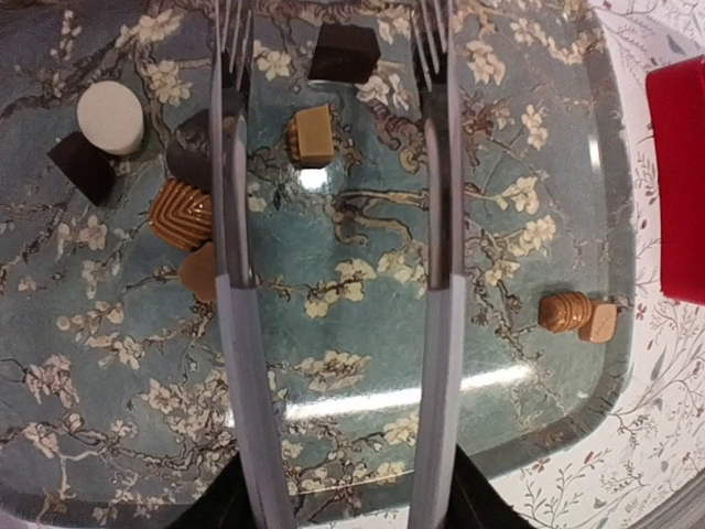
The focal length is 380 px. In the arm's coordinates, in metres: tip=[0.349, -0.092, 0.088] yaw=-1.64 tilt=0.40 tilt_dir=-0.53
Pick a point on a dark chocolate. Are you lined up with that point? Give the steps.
Dark chocolate: pixel (84, 164)
Spot straight below the gripper: (319, 356)
Offset right in the picture ≈ -0.099 m
Offset up in the picture ≈ 0.087 m
Picture right, in the arm's axes = (cos(yaw), sin(yaw)) = (cos(-1.64), sin(-1.64)) = (-0.069, -0.998)
Picture up, in the arm's axes = (-sin(yaw), cos(yaw)) = (0.998, -0.069)
Move = offset right × picture right + offset up × picture up = -0.099 × (-0.069, -0.998) + 0.087 × (0.998, -0.069) = (0.094, 0.093) m
Target = tip + move = (0.349, -0.092) + (0.094, 0.093) = (0.443, 0.001) m
Distance to move = √(0.094² + 0.093²) = 0.132 m
Lined up (within 0.02 m)? 0.132 ≥ 0.02, so no
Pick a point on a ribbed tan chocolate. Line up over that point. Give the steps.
Ribbed tan chocolate: pixel (182, 209)
Spot straight below the gripper: (319, 356)
Offset right in the picture ≈ -0.056 m
Offset up in the picture ≈ 0.067 m
Picture right, in the arm's axes = (cos(yaw), sin(yaw)) = (cos(-1.64), sin(-1.64)) = (-0.069, -0.998)
Picture up, in the arm's axes = (-sin(yaw), cos(yaw)) = (0.998, -0.069)
Move = offset right × picture right + offset up × picture up = -0.056 × (-0.069, -0.998) + 0.067 × (0.998, -0.069) = (0.071, 0.051) m
Target = tip + move = (0.349, -0.092) + (0.071, 0.051) = (0.420, -0.041) m
Distance to move = √(0.071² + 0.051²) = 0.087 m
Lined up before the move (within 0.02 m)? 0.087 ≥ 0.02, so no
